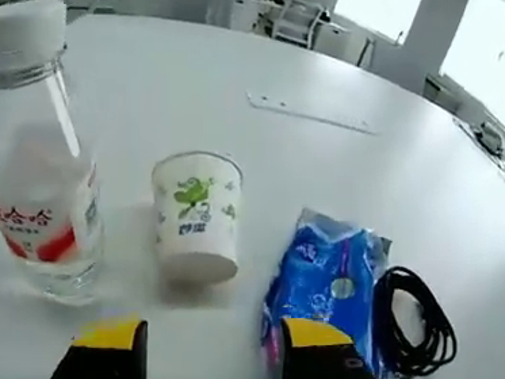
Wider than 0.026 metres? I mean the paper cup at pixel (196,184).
yep

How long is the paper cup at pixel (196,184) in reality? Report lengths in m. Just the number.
0.091

